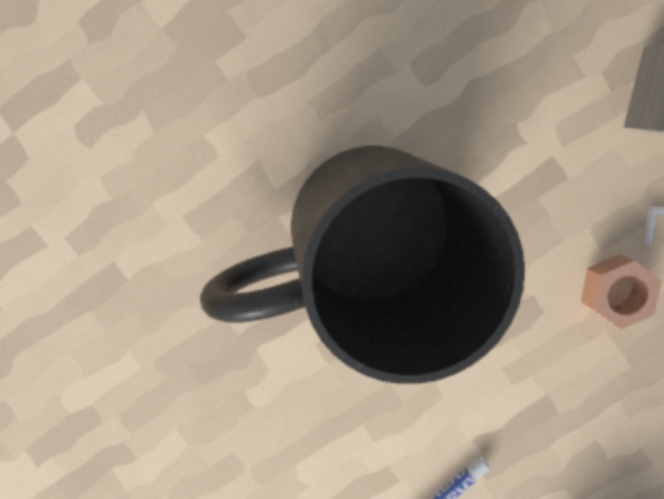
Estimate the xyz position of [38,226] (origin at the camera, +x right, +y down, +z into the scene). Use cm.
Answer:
(-12.3, -1.0, 30.8)

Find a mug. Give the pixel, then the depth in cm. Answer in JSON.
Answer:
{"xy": [388, 268], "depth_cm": 32.1}

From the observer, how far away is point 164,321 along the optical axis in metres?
0.321

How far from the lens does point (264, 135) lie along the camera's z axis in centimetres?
30.9

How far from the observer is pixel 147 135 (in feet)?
0.999

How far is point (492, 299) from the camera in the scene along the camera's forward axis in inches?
9.84

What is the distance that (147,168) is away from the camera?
1.007ft

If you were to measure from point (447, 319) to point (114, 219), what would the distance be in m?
0.142

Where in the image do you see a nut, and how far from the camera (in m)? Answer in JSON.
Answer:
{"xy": [638, 297], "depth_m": 0.330}

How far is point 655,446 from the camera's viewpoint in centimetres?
35.3

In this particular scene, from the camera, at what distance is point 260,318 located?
243 mm

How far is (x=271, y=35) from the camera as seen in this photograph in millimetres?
301

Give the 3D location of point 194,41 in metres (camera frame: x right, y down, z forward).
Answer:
(-0.055, -0.083, 0.299)
